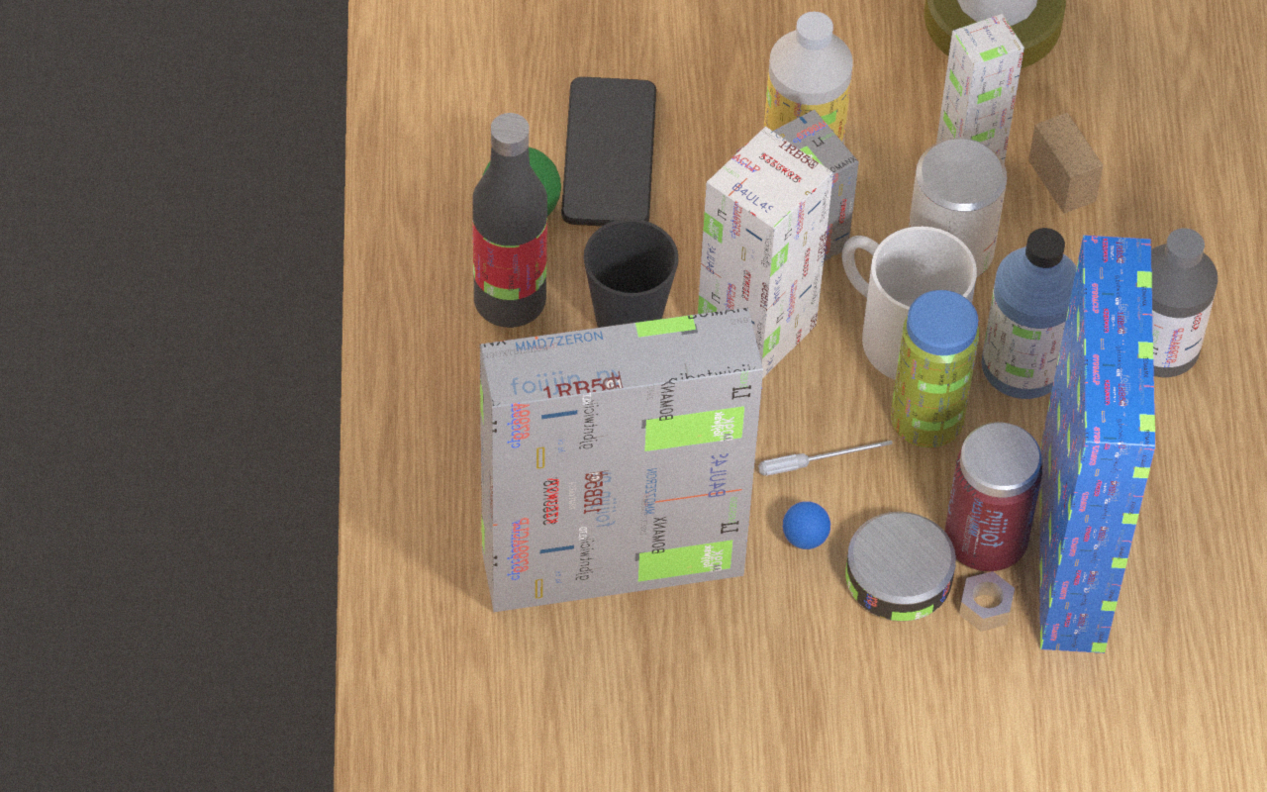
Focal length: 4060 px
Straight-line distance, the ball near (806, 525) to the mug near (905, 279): 0.26 metres.
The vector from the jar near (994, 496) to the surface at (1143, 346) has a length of 0.21 metres.
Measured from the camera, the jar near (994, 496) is 3.13 metres away.
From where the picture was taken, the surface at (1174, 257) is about 3.22 metres away.
